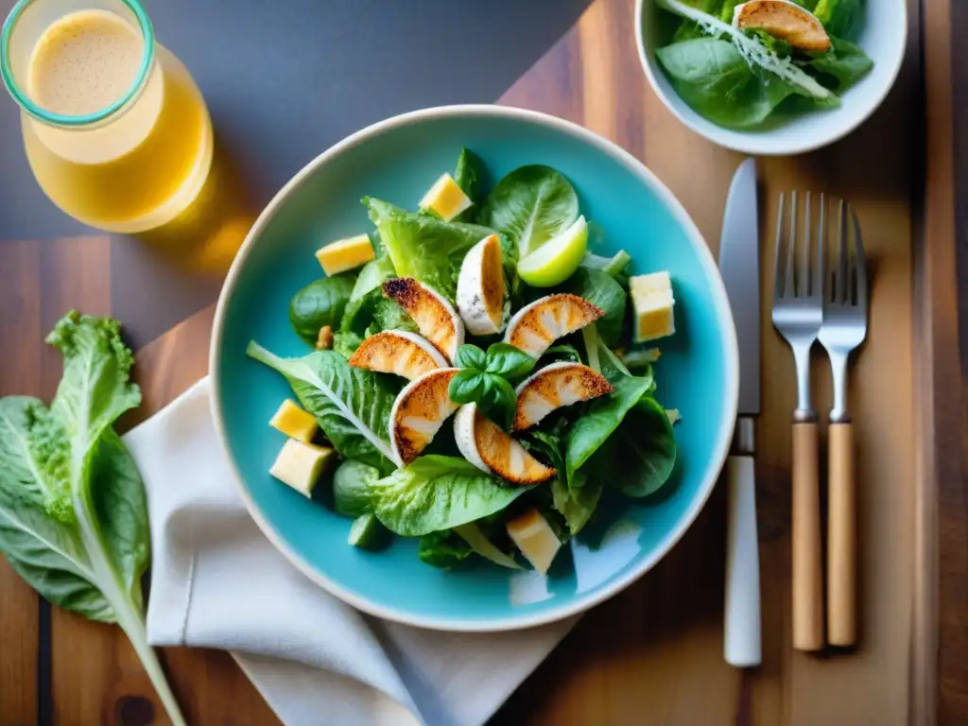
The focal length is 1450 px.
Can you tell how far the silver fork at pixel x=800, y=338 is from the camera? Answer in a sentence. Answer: The z-distance from the camera to the silver fork at pixel x=800, y=338 is 69.3 centimetres.
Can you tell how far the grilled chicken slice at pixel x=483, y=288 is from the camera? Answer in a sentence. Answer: The z-distance from the camera to the grilled chicken slice at pixel x=483, y=288 is 64.2 centimetres.
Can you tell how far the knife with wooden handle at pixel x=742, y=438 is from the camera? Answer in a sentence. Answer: The z-distance from the camera to the knife with wooden handle at pixel x=742, y=438 is 68.8 centimetres.
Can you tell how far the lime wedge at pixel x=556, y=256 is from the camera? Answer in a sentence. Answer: The z-distance from the camera to the lime wedge at pixel x=556, y=256 is 65.3 centimetres.
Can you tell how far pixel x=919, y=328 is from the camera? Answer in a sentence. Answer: The z-distance from the camera to pixel x=919, y=328 is 69.1 centimetres.
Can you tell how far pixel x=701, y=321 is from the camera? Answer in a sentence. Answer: The z-distance from the camera to pixel x=701, y=321 is 67.1 centimetres.
